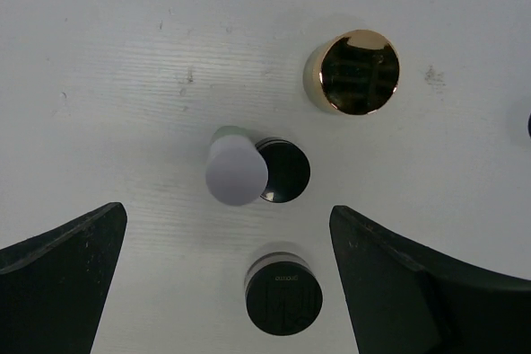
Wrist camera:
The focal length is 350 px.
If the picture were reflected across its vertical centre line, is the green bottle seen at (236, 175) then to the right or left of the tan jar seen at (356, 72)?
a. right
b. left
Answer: a
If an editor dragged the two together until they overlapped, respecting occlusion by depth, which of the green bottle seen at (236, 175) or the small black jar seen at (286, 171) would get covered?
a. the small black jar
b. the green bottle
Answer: a
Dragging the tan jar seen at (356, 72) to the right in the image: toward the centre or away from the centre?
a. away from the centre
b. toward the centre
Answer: a
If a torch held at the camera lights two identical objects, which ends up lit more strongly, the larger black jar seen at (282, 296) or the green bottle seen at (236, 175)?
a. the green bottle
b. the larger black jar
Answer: a
